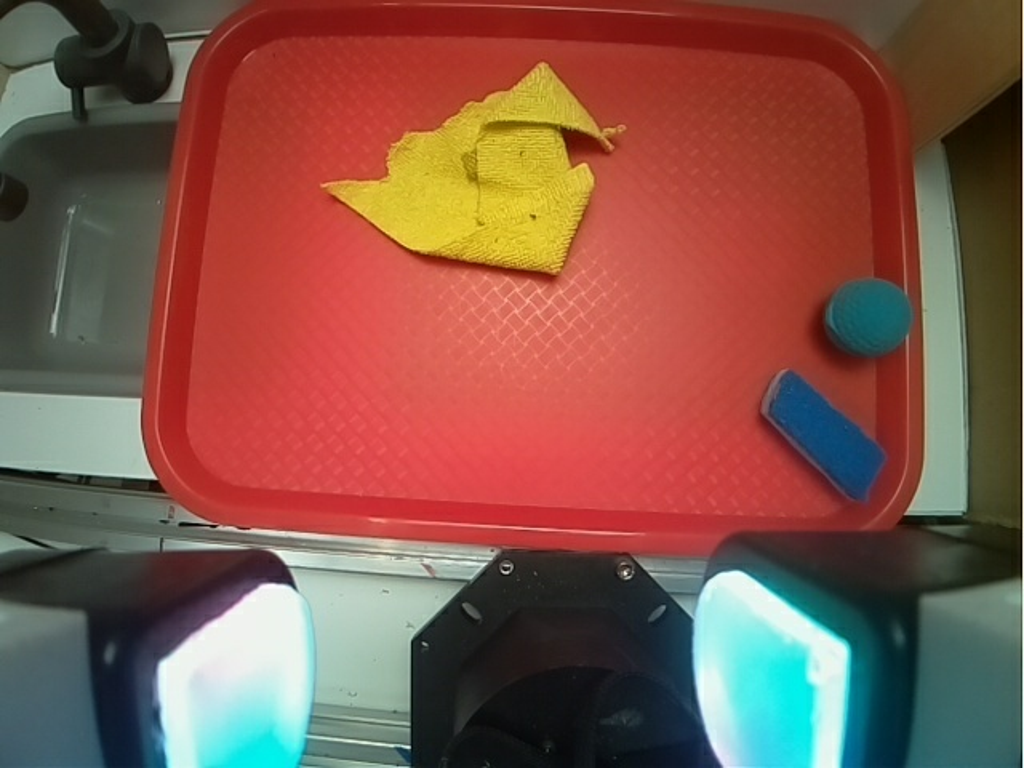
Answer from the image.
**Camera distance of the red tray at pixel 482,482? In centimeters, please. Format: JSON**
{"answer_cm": 27.7}

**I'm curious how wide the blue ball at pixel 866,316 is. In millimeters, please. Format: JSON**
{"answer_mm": 42}

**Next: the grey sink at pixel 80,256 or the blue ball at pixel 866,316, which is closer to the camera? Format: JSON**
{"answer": "blue ball"}

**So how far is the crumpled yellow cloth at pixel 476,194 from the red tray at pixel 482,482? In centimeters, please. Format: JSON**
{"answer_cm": 15.4}

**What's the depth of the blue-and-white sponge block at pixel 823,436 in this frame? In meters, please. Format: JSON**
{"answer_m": 0.259}

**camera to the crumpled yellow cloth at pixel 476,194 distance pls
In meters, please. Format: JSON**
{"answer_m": 0.284}

